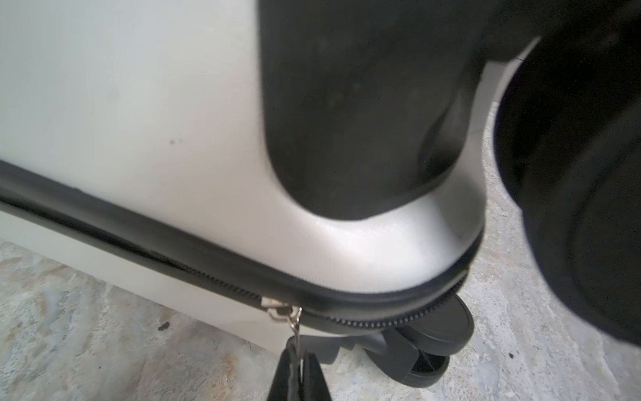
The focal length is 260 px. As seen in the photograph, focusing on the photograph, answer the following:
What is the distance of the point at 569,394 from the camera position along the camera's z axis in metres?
0.194

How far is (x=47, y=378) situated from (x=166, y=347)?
0.071 metres

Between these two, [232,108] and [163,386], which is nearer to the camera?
[232,108]

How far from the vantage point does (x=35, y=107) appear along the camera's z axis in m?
0.053

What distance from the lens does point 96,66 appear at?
4.7cm

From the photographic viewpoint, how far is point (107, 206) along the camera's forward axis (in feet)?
0.206

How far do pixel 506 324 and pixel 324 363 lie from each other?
152mm

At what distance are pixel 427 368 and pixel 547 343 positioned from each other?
0.115 m

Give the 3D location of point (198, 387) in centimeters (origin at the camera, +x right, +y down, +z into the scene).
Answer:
(-7.7, 11.0, 15.6)

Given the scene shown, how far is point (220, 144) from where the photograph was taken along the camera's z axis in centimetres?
5.2

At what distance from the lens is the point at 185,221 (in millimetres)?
65

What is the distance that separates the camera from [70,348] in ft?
0.517

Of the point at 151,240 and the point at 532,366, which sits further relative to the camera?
the point at 532,366

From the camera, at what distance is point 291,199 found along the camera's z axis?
0.061 meters

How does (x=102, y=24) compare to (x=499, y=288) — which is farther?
(x=499, y=288)

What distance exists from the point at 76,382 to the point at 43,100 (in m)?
0.184

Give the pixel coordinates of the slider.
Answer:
[276,311]

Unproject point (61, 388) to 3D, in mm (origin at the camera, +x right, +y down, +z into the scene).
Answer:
(-161, 108, 144)
